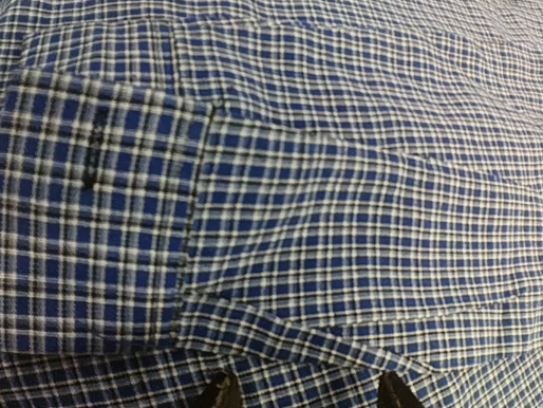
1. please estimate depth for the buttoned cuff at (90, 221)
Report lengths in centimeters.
8.0
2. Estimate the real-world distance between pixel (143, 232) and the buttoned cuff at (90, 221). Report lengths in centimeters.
1.4
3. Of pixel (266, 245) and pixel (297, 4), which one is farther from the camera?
pixel (297, 4)
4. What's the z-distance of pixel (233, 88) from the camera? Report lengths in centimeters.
11.5
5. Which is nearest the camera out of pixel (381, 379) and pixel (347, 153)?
pixel (381, 379)
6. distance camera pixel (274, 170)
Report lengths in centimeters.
10.6
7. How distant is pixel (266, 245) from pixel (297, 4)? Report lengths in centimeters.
11.1
